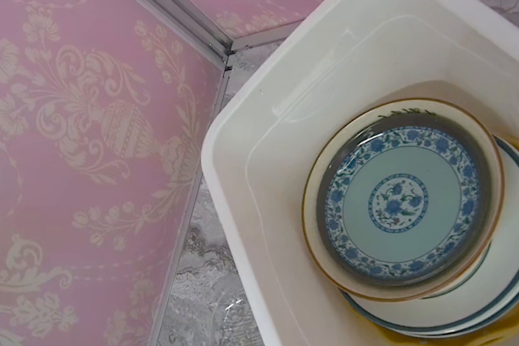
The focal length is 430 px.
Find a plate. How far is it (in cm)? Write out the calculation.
Position in the image: (406, 182)
Edge pixels: (404, 100), (404, 299)
Apparent span = 299 - 100 = 199 px
Actual span ~ 17.2 cm
Distance from the camera = focal length * actual span / apparent span = 430 * 17.2 / 199 = 37.2 cm
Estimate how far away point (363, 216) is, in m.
0.413
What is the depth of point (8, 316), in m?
0.557
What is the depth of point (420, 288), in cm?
34.5
